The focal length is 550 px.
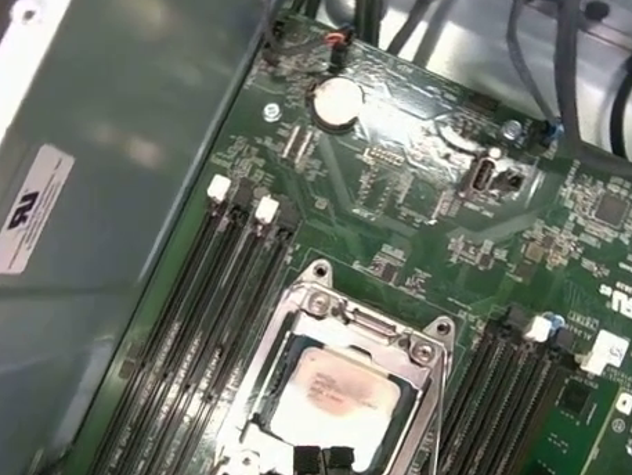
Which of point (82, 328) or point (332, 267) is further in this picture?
point (332, 267)

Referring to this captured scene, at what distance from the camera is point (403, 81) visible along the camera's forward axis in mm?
236

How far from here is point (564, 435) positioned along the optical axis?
205 mm

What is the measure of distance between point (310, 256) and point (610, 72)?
6.25 inches

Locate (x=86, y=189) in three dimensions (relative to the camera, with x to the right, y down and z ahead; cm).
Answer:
(-6.0, -1.3, 14.0)

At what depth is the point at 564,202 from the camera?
23.4 centimetres

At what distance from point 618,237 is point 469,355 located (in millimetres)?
80

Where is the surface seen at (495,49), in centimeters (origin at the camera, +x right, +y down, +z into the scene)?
(8.0, -8.4, 25.2)

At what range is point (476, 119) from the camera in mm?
236

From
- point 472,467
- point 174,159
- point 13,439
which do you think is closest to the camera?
point 13,439

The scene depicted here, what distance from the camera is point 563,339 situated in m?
0.210

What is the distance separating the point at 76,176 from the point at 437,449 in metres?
0.172

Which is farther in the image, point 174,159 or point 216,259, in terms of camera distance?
point 216,259

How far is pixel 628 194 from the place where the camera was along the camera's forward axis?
0.771ft

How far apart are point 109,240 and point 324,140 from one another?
10.1 centimetres

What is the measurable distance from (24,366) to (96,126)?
0.072 m

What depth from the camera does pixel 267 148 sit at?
9.12 inches

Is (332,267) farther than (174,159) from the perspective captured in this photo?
Yes

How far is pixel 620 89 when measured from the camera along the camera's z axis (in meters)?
0.244

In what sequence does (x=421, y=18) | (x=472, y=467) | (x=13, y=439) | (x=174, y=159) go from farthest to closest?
(x=421, y=18) > (x=472, y=467) > (x=174, y=159) > (x=13, y=439)

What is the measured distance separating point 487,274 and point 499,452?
7.1 centimetres

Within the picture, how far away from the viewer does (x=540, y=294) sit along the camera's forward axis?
9.06 inches

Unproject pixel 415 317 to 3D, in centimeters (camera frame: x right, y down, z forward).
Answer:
(4.1, 3.3, 22.8)
